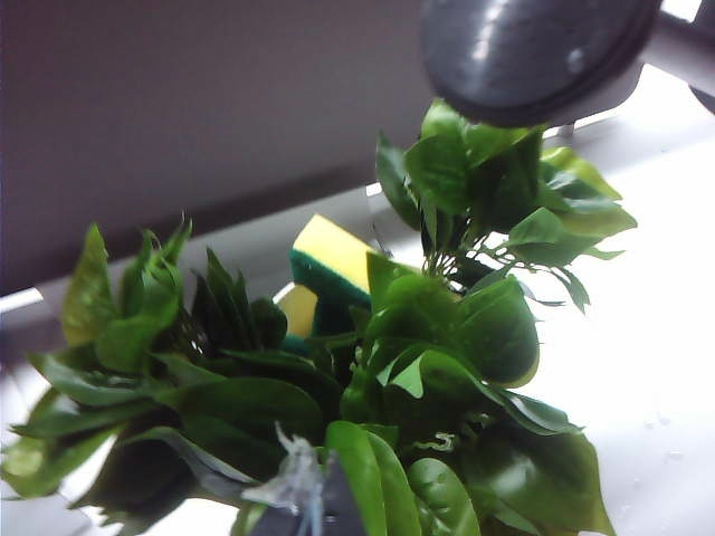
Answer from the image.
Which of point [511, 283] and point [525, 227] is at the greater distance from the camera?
point [525, 227]
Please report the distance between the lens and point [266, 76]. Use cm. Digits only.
49.4
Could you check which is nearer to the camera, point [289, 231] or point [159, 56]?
point [159, 56]
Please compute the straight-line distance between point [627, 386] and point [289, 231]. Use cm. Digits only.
39.1
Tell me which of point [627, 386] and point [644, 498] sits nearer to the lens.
point [644, 498]
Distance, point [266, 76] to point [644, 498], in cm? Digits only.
48.7
